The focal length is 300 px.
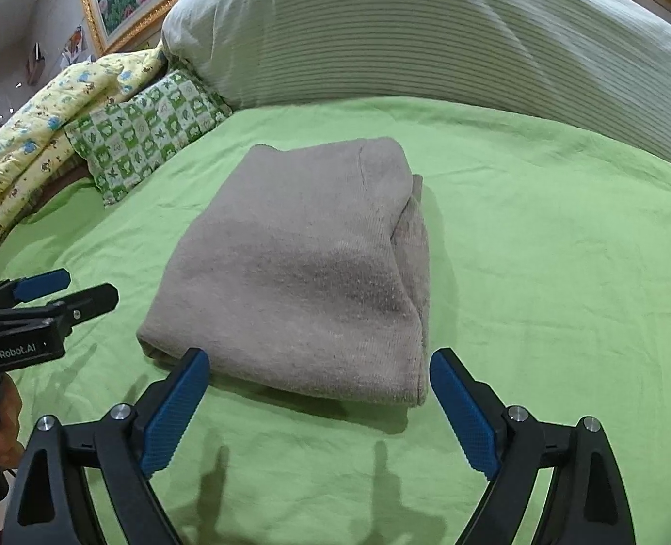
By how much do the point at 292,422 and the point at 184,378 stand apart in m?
0.111

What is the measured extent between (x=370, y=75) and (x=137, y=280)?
17.92 inches

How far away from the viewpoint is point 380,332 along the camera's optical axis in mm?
178

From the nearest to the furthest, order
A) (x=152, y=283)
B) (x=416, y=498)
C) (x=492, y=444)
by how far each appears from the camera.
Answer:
(x=492, y=444)
(x=416, y=498)
(x=152, y=283)

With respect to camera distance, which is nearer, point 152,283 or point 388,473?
point 388,473

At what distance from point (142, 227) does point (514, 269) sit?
1.528 ft

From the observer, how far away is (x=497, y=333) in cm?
20.2

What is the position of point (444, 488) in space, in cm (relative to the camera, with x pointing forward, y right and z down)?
(14.0, 6.9, 13.3)

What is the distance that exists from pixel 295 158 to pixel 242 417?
0.776ft

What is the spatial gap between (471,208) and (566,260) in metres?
0.114

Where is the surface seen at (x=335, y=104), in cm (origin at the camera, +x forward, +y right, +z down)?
(45.4, 0.2, -28.6)

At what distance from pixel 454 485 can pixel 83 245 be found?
1.904ft

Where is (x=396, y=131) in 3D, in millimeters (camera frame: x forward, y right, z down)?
(386, 89, -199)

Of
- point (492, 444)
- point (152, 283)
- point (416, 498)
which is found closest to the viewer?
point (492, 444)

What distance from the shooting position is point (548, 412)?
0.505 feet

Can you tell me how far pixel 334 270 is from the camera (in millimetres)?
194

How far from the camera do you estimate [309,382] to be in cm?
16.4

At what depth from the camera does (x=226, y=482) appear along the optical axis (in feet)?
0.493

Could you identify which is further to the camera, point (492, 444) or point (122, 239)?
point (122, 239)

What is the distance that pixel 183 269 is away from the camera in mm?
222

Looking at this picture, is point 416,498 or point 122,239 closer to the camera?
point 416,498

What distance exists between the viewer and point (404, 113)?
0.400m

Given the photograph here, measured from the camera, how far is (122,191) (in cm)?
46.5
